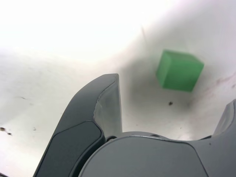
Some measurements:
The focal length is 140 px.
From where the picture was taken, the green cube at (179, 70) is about 17.3 cm away.
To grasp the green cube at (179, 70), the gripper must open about 5.4 cm.
